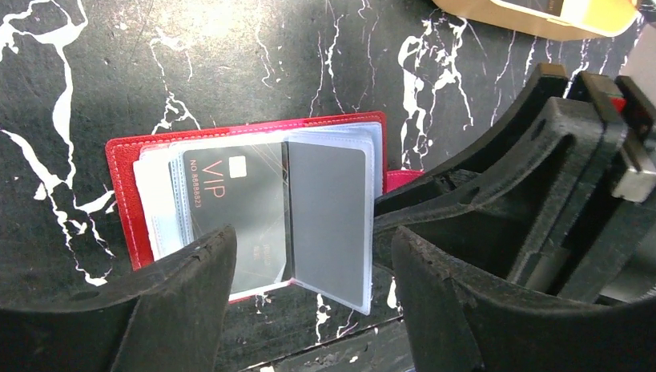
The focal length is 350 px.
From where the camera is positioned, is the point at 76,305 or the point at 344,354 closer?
the point at 76,305

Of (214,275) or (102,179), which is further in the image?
(102,179)

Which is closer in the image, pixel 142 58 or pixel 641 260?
pixel 641 260

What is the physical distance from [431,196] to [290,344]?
0.484 feet

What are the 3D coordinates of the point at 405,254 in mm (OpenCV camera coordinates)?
(28, 25, 125)

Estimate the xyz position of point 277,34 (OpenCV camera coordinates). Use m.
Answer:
(-0.027, -0.080, 0.183)

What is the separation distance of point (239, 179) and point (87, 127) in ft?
0.24

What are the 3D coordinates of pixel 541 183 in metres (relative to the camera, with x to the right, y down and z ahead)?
(0.071, -0.001, 0.117)

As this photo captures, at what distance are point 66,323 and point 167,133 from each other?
0.443 feet

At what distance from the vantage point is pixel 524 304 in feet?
0.22

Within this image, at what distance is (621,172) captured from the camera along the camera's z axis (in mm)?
96

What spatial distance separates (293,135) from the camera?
193 mm

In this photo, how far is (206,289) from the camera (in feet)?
0.35

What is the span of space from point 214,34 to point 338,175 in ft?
0.30

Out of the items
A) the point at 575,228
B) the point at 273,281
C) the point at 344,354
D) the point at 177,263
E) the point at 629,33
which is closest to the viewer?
the point at 177,263

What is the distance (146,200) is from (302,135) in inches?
3.41

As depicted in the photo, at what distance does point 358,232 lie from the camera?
174 millimetres

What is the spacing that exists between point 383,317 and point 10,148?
257 mm

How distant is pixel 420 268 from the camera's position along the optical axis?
10.8 centimetres

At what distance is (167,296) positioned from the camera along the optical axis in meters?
0.08

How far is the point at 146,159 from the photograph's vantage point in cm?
16.1

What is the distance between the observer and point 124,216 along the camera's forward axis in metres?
0.17

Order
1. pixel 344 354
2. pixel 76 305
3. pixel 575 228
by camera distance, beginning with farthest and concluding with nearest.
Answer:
pixel 344 354 > pixel 575 228 > pixel 76 305
